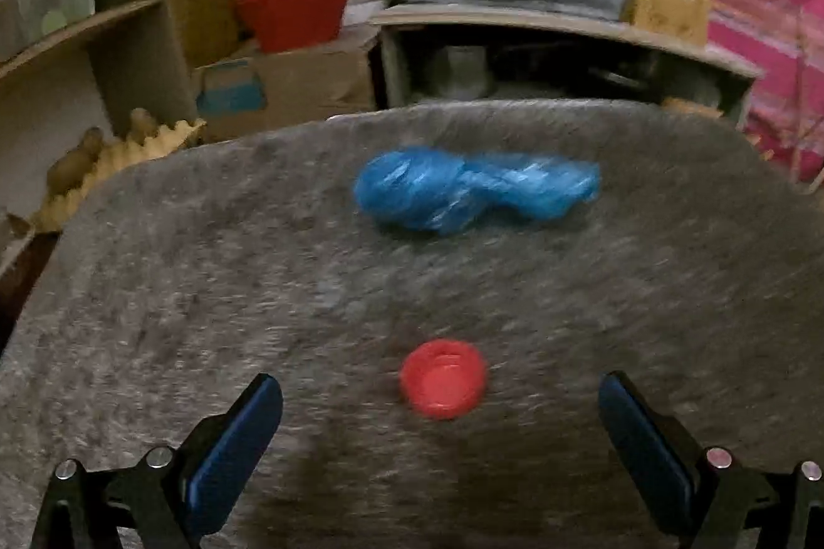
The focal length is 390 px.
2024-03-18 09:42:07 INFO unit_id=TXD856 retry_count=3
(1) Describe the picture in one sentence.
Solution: A gripper's two jaws are open above a grey-brown surface holding a small round red cap and a crumpled blue item, with shelves and boxes in the background.
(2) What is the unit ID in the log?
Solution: TXD856
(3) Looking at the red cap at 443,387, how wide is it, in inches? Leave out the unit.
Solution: 1.3
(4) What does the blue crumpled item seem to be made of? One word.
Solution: Plastic
